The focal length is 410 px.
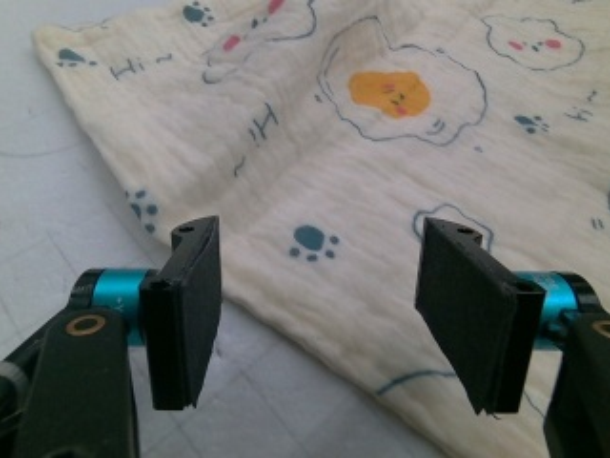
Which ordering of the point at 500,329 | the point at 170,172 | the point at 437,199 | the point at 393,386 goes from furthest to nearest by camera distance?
the point at 437,199 → the point at 170,172 → the point at 393,386 → the point at 500,329

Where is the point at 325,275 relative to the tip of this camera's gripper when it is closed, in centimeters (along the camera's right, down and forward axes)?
(0.3, 0.9, 2.0)

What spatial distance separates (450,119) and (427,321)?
0.404ft

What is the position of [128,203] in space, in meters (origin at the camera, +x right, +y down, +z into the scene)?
(-0.060, -0.009, 0.138)

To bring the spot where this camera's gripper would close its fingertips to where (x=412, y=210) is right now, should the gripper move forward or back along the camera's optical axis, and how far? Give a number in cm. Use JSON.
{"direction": "forward", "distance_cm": 4.1}

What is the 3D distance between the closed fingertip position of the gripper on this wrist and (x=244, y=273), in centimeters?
2.9

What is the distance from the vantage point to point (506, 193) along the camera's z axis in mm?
167

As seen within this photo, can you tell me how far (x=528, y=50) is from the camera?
0.772 feet

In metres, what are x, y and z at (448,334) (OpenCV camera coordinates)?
(0.030, 0.022, 0.088)

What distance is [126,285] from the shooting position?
0.073 meters

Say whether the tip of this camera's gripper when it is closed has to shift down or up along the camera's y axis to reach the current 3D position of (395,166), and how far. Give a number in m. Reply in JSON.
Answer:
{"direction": "up", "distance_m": 0.031}

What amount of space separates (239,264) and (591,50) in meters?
0.237

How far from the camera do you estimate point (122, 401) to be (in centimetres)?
4.9

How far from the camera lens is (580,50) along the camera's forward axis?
0.781 feet

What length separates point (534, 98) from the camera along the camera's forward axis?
211mm

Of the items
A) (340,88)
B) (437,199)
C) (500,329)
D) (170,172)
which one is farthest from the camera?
(340,88)

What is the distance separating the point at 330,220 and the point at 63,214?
90mm

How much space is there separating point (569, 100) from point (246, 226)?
179 mm

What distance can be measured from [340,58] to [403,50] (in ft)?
0.148

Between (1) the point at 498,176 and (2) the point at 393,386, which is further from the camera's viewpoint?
(1) the point at 498,176

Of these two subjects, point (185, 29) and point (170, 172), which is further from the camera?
point (185, 29)

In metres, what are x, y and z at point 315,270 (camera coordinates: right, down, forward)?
(0.003, 0.013, 0.134)

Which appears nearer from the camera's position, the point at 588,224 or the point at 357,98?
the point at 588,224

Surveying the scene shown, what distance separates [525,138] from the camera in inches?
7.50

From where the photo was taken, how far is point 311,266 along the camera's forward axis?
0.441 ft

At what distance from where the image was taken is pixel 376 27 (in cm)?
20.7

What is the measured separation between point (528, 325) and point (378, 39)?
0.177 meters
